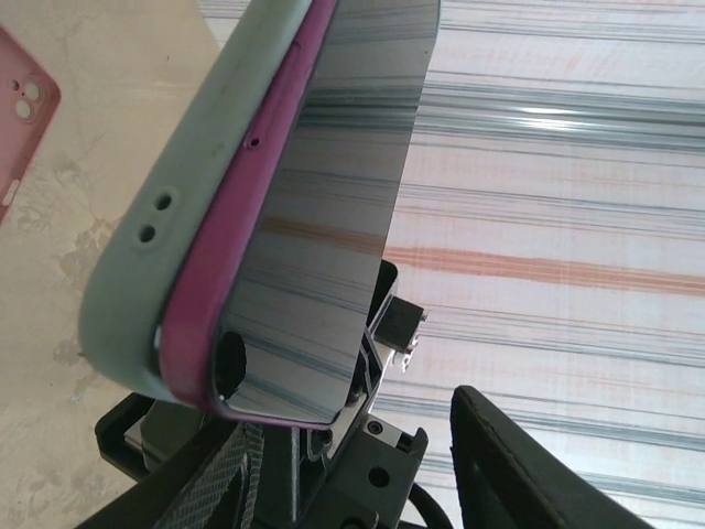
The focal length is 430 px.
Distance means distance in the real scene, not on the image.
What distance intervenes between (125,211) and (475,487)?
478 millimetres

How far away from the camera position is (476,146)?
71.1 centimetres

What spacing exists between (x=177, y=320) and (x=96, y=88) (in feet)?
1.447

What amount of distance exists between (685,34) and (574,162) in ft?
0.696

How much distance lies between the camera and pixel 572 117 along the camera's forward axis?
2.253 ft

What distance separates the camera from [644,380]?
62.5 centimetres

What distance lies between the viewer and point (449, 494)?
60.9 cm

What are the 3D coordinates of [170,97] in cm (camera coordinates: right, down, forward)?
(-22.3, -20.5, 53.4)

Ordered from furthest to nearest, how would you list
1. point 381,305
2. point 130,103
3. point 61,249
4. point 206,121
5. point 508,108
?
point 508,108
point 130,103
point 61,249
point 381,305
point 206,121

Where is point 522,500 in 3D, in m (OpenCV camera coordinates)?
(0.028, 0.039, 0.069)

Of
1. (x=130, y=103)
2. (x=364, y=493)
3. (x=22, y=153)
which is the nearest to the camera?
(x=364, y=493)

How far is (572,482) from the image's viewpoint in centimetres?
6.5

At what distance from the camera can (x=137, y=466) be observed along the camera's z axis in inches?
5.54

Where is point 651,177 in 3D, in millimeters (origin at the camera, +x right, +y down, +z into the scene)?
(488, -135, 683)

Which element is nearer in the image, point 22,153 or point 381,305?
point 381,305

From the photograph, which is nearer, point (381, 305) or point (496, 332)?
point (381, 305)

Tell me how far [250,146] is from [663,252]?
0.776 meters

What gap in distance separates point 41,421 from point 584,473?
26.47 inches

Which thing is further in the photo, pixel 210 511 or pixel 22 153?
pixel 22 153

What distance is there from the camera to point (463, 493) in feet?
0.316

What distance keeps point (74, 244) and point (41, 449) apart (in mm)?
188

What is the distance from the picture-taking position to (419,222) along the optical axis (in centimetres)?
69.2

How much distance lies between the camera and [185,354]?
0.062 metres
